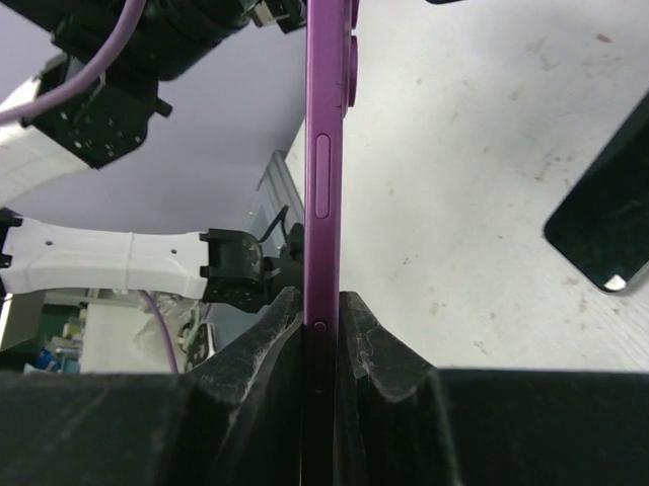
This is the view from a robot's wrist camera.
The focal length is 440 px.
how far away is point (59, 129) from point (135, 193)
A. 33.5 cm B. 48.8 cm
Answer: B
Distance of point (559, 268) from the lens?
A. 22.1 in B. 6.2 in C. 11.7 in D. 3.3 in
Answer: C
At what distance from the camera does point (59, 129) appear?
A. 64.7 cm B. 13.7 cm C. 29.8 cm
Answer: C
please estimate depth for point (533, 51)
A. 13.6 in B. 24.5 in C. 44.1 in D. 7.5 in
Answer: A
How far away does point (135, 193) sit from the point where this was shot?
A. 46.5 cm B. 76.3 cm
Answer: B
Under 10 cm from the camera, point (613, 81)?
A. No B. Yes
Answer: A
